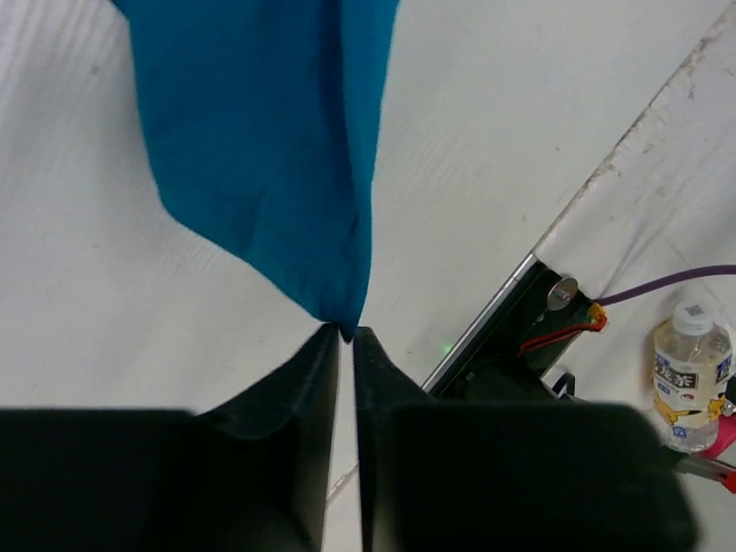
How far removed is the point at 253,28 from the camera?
0.178m

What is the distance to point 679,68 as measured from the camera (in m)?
0.281

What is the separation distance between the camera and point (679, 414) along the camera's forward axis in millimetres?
471

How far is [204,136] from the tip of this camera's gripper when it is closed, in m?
0.111

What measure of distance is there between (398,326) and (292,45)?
0.602 feet

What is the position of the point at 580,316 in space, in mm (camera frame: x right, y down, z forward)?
(179, 27, 369)

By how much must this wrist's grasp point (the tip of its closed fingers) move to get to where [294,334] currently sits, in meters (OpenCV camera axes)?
(-0.036, 0.014, 0.125)

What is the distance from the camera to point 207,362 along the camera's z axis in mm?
260

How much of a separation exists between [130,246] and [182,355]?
72mm

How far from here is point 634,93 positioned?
278 mm

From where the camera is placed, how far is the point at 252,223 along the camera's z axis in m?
0.205

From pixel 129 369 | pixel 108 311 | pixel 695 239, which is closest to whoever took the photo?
pixel 108 311

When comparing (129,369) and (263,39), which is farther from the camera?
(129,369)

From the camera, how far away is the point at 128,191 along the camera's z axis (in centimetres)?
19.6

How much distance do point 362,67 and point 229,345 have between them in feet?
0.541

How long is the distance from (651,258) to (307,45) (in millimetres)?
341

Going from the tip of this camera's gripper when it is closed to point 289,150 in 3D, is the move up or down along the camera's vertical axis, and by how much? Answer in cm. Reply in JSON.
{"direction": "up", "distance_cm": 7.6}

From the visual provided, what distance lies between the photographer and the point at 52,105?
0.557 feet

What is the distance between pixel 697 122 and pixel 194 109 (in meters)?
0.334

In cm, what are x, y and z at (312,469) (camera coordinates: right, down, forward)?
(-0.9, 3.4, 8.2)

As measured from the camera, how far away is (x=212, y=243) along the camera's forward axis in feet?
0.735

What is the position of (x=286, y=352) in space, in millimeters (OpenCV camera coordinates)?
(-48, 43, 280)

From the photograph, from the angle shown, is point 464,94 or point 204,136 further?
point 464,94

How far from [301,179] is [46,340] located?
149mm

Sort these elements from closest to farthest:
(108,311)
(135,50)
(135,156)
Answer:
(135,50), (135,156), (108,311)

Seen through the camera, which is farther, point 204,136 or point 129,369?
point 129,369

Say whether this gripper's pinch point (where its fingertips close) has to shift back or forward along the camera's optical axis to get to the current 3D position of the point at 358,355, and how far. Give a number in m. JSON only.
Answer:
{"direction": "back", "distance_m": 0.038}
